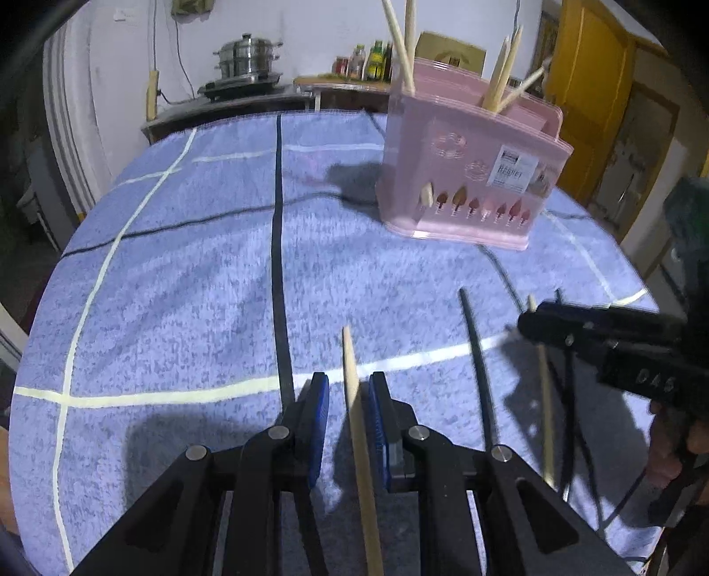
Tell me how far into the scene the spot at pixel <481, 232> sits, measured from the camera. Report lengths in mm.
208

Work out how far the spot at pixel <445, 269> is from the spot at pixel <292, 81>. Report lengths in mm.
1403

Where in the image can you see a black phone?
No black phone in this image

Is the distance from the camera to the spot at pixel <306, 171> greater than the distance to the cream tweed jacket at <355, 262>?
Not found

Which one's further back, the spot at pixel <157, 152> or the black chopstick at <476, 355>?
spot at pixel <157, 152>

